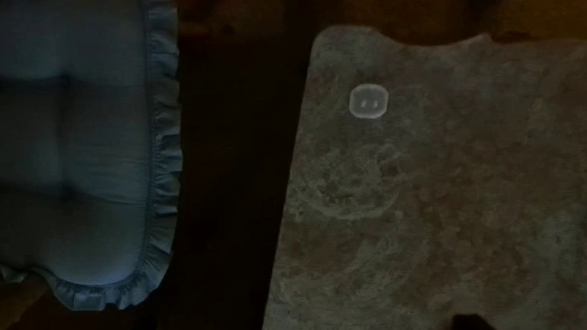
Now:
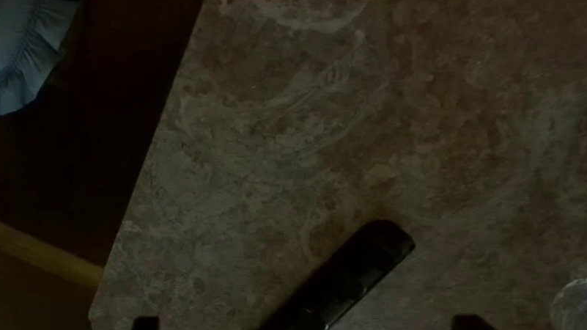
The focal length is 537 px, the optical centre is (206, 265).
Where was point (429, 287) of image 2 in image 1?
out of view
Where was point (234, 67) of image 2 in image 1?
[314, 253]
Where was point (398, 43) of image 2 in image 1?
[427, 212]
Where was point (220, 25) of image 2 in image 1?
[297, 228]
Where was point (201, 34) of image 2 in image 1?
[285, 237]
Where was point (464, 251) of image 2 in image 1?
out of view
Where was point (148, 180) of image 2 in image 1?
out of view
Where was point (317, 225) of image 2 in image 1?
out of view
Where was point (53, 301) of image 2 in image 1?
out of view
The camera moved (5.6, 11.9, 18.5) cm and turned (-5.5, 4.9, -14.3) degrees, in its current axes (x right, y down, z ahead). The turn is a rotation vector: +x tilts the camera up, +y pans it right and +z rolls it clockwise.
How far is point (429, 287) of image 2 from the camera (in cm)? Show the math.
In image 1: out of view, so can't triangulate
Depth by eye ≈ 50.0 cm
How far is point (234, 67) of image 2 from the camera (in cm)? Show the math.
In image 1: (314, 253)
Lens distortion: small
With the camera's turn undone = (314, 253) rotated by (5.5, -4.9, 14.3) degrees = (274, 223)
Shift in y = 223 - 67 = 156 px
Pixels from centre = 223 - 265 = -42 px
Depth = (focal length · move down - pixels from centre · move ahead) / shift = (537 · 11.9 - (-42) · 18.5) / 156 = (6390.3 - (-777)) / 156 = 7167.3 / 156 = 45.9 cm
